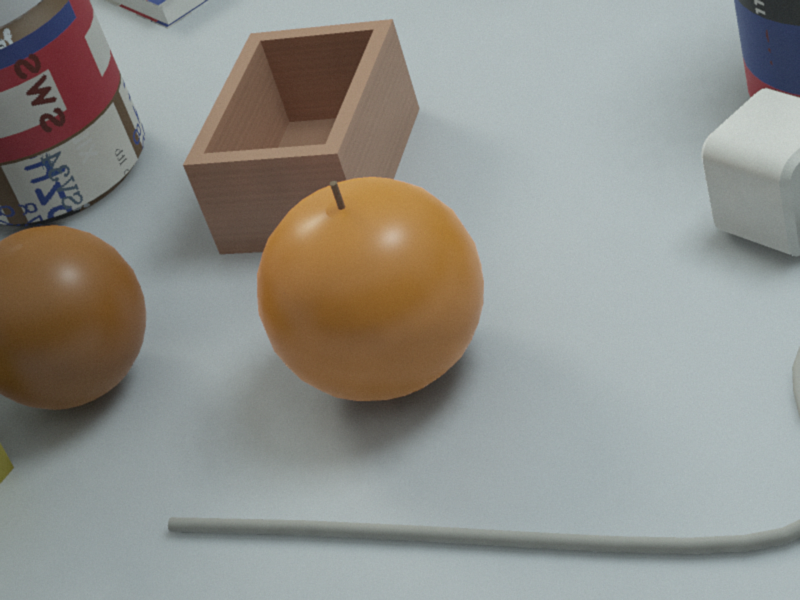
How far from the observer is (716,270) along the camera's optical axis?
61.1cm

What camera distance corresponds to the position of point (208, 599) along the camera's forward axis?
55.4 centimetres

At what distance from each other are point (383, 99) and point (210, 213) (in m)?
0.08

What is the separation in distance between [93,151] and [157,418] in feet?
0.50

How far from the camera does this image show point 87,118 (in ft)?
2.37

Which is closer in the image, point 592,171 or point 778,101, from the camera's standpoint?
point 778,101

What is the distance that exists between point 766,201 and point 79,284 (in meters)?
0.24

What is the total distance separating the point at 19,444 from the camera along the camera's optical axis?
63.7 cm

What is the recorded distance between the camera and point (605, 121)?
0.70 metres

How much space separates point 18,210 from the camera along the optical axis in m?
0.73

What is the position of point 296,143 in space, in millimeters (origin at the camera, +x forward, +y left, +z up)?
(737, 44, 66)

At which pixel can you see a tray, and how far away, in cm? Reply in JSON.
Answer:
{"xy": [299, 110], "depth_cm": 74.6}

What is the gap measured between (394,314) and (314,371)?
36 mm

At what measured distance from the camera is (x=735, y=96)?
68.7 cm

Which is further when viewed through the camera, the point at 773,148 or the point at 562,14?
the point at 562,14

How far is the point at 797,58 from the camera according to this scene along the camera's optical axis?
2.058 feet

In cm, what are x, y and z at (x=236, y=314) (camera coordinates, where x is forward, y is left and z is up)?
(66.3, 6.2, -0.6)

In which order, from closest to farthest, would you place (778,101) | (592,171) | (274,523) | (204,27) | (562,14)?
(274,523) < (778,101) < (592,171) < (562,14) < (204,27)
